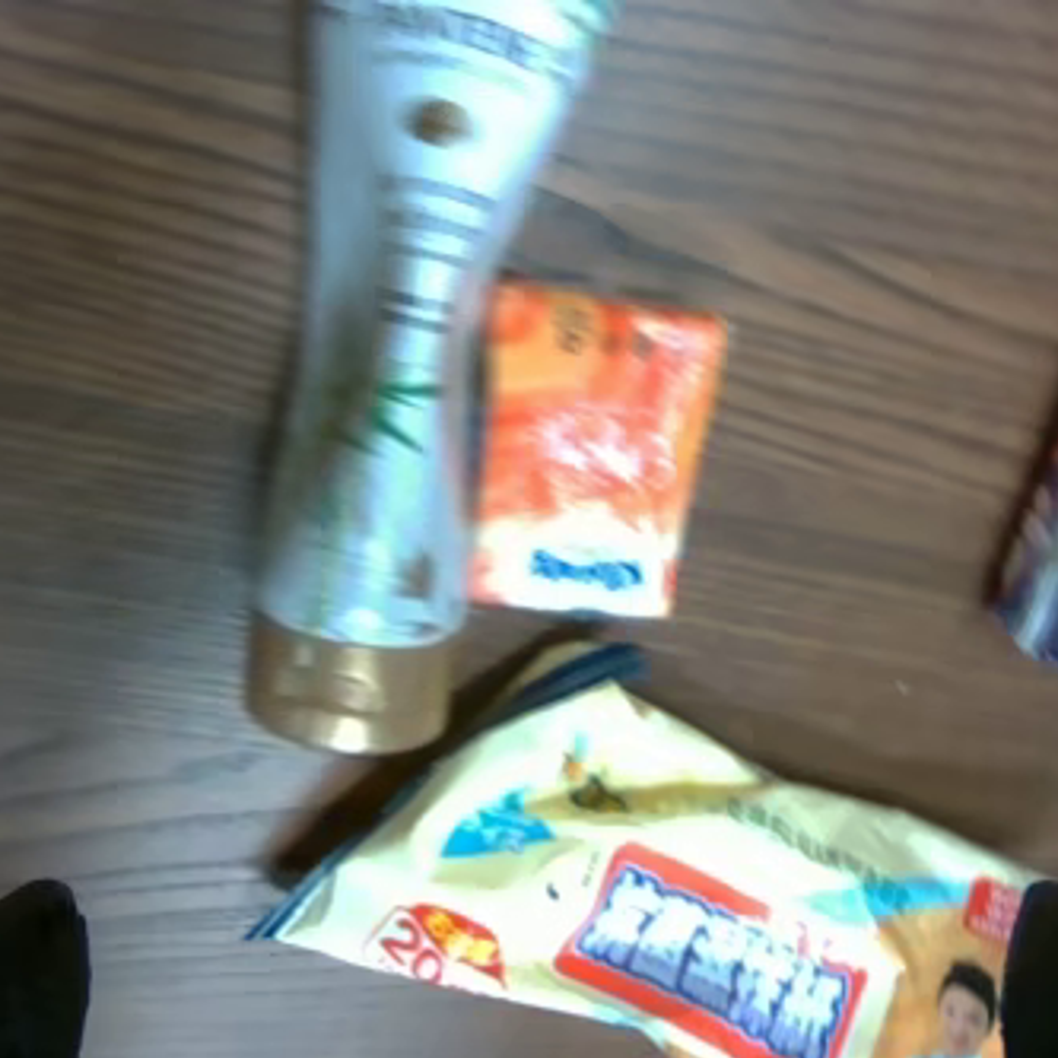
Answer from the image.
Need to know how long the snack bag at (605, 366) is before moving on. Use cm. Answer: 7.3 centimeters.
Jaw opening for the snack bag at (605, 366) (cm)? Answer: 4.8 centimeters.
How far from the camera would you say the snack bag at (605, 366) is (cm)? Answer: 22.5 centimeters.
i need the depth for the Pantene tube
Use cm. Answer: 18.2 centimeters.
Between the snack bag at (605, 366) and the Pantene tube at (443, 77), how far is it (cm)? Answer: 6.9 centimeters.
